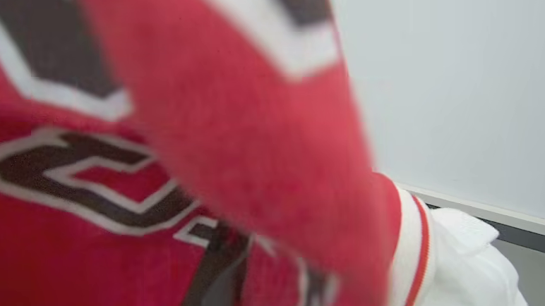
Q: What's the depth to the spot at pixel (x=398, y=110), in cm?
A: approx. 66.4 centimeters
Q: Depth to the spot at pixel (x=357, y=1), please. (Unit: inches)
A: approx. 23.6 inches
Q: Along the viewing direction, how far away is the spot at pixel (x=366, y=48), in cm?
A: approx. 63.5 centimeters
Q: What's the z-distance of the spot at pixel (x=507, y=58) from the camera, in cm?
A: approx. 52.3 centimeters
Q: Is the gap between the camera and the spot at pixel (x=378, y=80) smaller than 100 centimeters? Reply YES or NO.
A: YES
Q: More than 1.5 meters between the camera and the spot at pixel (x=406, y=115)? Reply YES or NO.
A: NO
